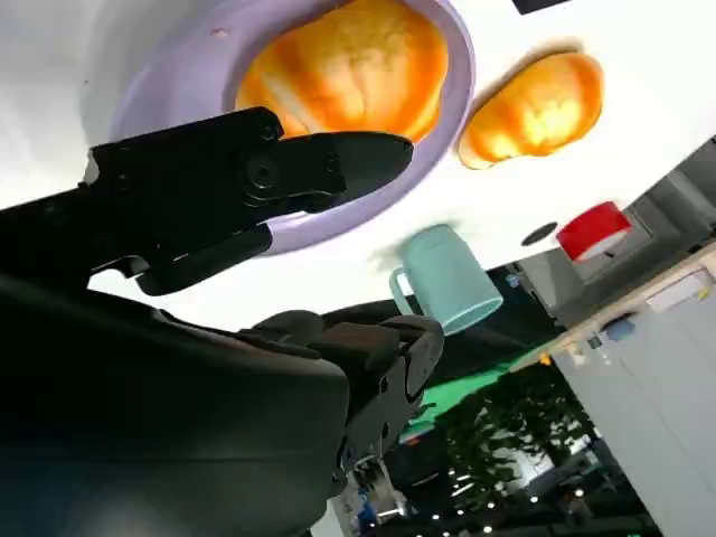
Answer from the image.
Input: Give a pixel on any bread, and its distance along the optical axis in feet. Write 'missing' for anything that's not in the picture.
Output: (348, 73), 0.6 ft
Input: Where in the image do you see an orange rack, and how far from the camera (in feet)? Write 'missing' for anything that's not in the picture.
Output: missing
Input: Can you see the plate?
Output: yes
